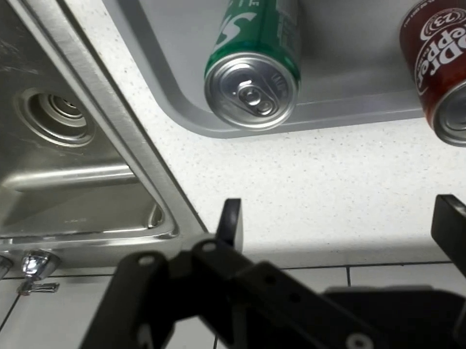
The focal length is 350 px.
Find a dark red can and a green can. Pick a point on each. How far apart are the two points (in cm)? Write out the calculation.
Dark red can: pixel (462, 63), depth: about 19.6 cm
Green can: pixel (254, 78), depth: about 19.3 cm
Difference in the image plane: about 11.5 cm
Depth difference = 19.6 - 19.3 = 0.3 cm
Total distance = sqrt(difference in the image plane^2 + depth difference^2) = sqrt(11.5^2 + 0.3^2) = 11.5 cm
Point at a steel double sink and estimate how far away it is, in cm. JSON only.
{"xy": [123, 131], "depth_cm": 37.5}
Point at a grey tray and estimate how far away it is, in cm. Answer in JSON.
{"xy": [345, 68], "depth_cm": 30.2}
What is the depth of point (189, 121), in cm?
34.0
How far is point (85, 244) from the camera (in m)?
0.56
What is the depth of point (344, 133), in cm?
35.9
